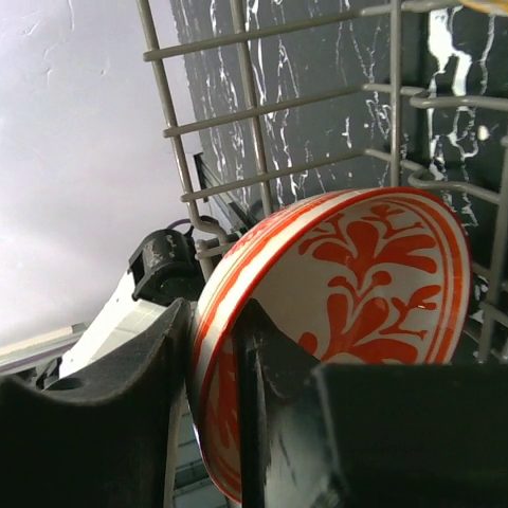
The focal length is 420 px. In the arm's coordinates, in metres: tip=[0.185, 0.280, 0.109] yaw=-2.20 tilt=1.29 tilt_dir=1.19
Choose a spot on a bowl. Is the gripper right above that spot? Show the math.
Bowl: at (359, 274)
Going straight down, the gripper lands at: (304, 278)
Error right in the image ≈ 0.003 m
Error up in the image ≈ -0.001 m
Image right, in the arm's axes = (cos(yaw), sin(yaw)) = (cos(-2.20), sin(-2.20)) = (-0.589, -0.808)
Image up, in the arm's axes = (-sin(yaw), cos(yaw)) = (0.808, -0.589)
Move = error right · image right + error up · image up = 0.003 · (-0.589, -0.808) + (-0.001) · (0.808, -0.589) = (-0.003, -0.002) m
Target = tip + move = (0.185, 0.280) + (-0.003, -0.002) = (0.182, 0.278) m
Distance to move = √((-0.003)² + (-0.002)²) = 0.004 m
Lined up (within 0.02 m)? 0.004 < 0.02, so yes
